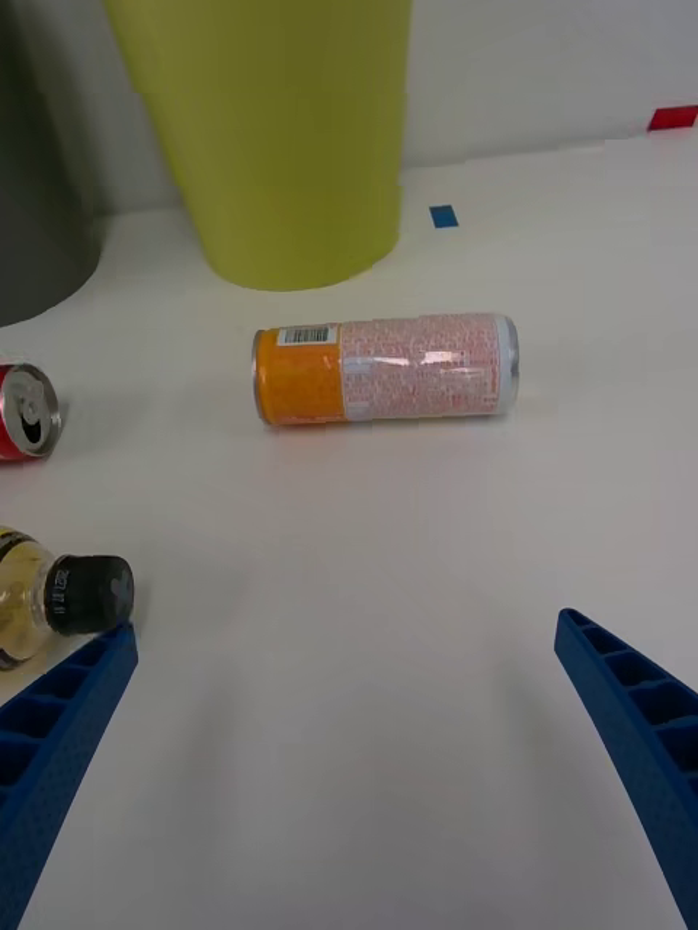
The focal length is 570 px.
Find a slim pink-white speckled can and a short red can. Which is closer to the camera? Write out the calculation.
Slim pink-white speckled can: at (387, 369), depth ≈ 28.3 cm
Short red can: at (25, 410), depth ≈ 31.5 cm
Depths: 28.3 < 31.5
Closer to the camera: slim pink-white speckled can
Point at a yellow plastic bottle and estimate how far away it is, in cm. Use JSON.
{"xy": [22, 602], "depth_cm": 21.6}
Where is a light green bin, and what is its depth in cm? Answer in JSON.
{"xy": [269, 131], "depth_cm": 33.4}
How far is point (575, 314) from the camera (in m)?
0.369
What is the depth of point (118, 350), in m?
0.394
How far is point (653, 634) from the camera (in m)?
0.228
